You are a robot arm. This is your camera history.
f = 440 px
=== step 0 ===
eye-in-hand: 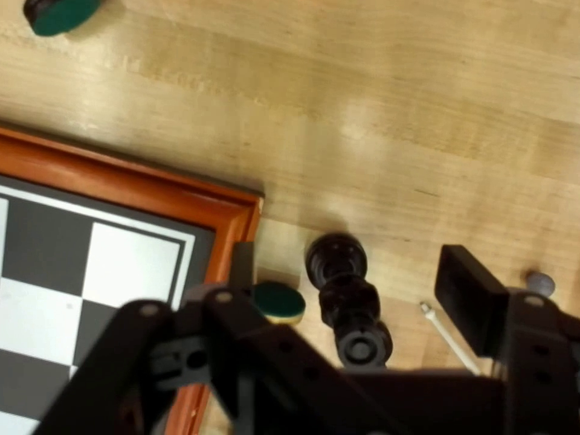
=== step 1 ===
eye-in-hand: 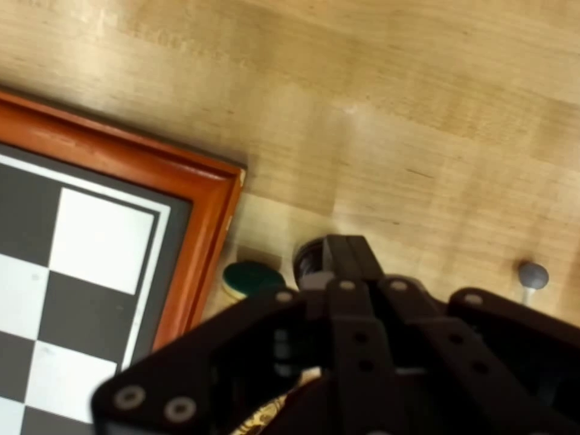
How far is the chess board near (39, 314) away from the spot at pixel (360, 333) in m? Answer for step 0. The distance is about 0.15 m.
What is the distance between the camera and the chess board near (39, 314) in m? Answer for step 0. I'd say 0.21 m.
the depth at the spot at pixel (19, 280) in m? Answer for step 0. Maybe 0.20 m.
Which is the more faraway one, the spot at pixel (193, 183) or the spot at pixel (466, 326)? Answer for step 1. The spot at pixel (193, 183) sits farther back.
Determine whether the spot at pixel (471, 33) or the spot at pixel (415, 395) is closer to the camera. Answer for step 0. The spot at pixel (415, 395) is in front.
